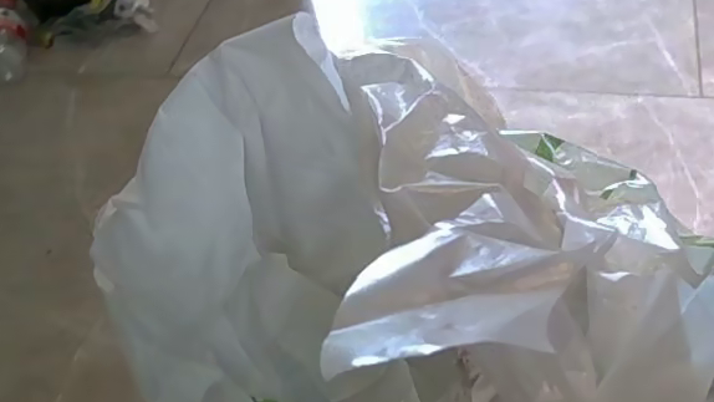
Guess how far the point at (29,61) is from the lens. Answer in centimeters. approx. 142.0 centimeters
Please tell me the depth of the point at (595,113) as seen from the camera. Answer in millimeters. approx. 1126 millimeters
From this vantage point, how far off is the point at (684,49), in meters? approx. 1.201 meters
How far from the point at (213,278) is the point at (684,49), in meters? approx. 1.153 meters
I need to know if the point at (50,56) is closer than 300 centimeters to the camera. yes
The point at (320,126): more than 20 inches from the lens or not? no
